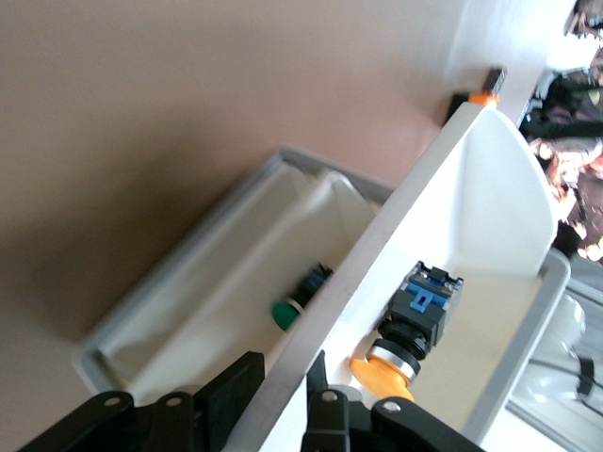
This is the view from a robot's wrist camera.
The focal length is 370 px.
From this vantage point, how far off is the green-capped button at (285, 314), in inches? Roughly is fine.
15 in.
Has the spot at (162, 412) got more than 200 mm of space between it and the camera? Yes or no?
No.
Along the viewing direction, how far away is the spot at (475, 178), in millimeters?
251 mm.
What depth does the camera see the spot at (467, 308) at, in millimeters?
296 mm.
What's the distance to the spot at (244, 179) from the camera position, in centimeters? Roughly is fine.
38 cm.
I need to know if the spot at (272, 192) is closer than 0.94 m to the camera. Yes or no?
Yes.
